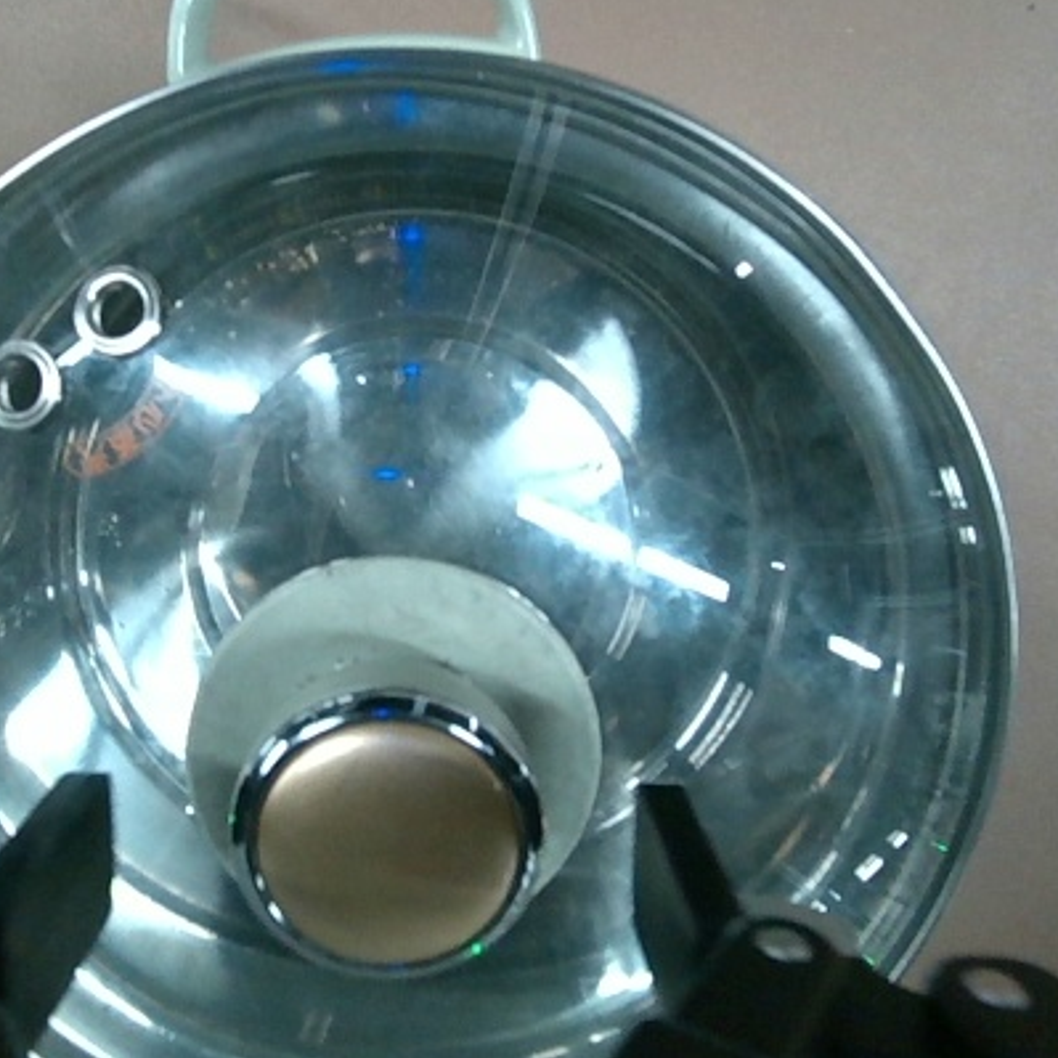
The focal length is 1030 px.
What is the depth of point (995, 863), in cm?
35.3
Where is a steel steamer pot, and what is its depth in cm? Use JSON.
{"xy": [462, 534], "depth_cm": 21.9}
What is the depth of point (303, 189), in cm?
19.5
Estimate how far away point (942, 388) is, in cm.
18.2
